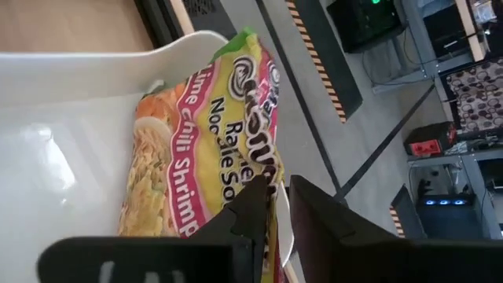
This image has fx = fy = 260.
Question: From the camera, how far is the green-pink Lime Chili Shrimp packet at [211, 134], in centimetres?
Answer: 12.4

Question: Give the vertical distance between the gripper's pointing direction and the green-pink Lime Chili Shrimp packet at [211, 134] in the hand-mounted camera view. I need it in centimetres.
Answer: 1.6 up

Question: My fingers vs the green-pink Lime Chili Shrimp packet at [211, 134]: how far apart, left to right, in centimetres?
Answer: 3.2 left

